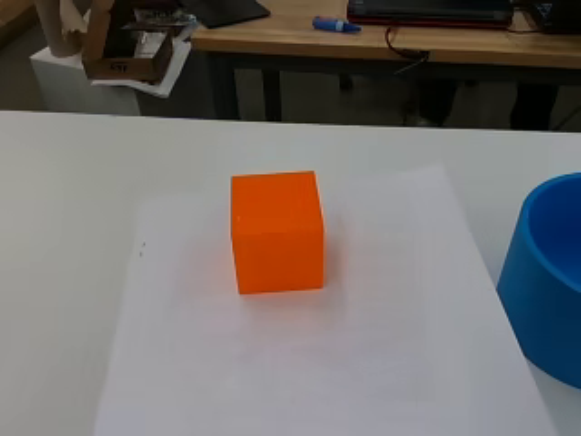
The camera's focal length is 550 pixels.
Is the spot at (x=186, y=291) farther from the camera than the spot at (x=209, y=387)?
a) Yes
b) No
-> a)
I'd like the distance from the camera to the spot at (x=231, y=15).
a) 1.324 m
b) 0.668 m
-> a)
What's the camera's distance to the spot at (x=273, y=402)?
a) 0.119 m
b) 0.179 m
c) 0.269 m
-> c)
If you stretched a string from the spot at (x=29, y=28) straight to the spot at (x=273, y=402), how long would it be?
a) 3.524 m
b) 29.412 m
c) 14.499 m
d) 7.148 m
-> a)
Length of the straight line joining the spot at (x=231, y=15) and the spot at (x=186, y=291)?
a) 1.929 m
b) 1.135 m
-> b)
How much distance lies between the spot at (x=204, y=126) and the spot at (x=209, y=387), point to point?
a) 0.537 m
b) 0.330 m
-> a)
